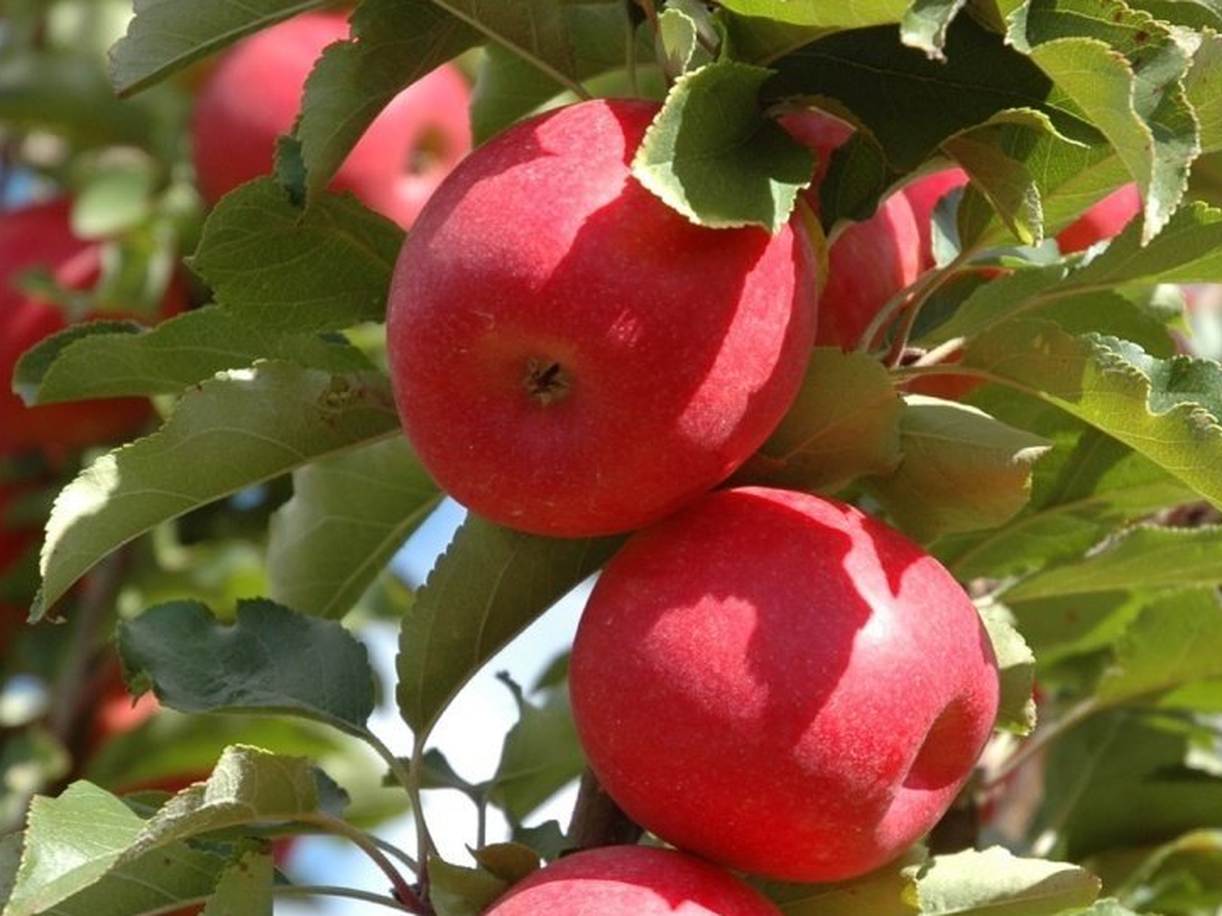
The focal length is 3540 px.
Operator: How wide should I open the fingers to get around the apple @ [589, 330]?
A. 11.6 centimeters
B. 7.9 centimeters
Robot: B.
